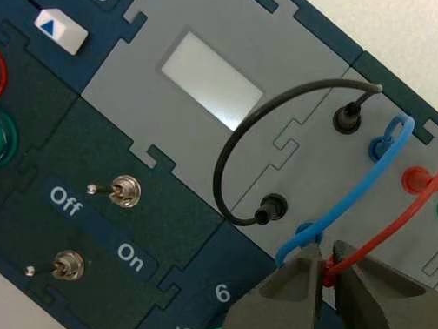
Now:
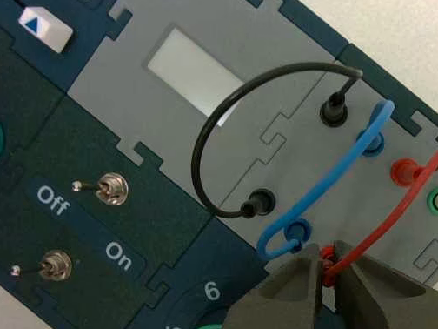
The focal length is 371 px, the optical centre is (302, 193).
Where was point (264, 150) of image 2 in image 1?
[277, 155]
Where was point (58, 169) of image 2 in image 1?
[71, 170]
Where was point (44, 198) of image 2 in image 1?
[57, 199]
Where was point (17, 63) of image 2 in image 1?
[32, 64]
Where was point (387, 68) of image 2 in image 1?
[397, 72]
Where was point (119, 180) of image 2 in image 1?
[132, 182]
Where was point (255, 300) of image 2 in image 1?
on the gripper
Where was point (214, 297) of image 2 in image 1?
[224, 299]
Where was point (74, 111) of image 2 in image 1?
[88, 113]
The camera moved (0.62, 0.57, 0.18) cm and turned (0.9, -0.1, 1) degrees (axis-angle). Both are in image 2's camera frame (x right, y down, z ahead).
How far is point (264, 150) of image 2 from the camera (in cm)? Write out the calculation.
Match in image 1: (277, 155)
Lens distortion: small
Corrected for the turn = (277, 155) rotated by (-0.9, 0.1, -1) degrees = (277, 161)
Parallax in x = 277 - 264 = 13 px
Pixels from centre = 277 - 302 = -25 px
Depth = (focal length * move right - pixels from centre * move ahead) / parallax = (371 * 0.62 - (-25) * 0.18) / 13 = (230.02 - (-4.5)) / 13 = 234.52 / 13 = 18.0 cm
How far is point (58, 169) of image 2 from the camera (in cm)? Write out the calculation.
Match in image 1: (71, 170)
Lens distortion: small
Corrected for the turn = (71, 170) rotated by (-0.9, 0.1, -1) degrees = (72, 180)
Parallax in x = 72 - 58 = 14 px
Pixels from centre = 72 - 302 = -230 px
Depth = (focal length * move right - pixels from centre * move ahead) / parallax = (371 * 0.62 - (-230) * 0.18) / 14 = (230.02 - (-41.4)) / 14 = 271.42 / 14 = 19.4 cm
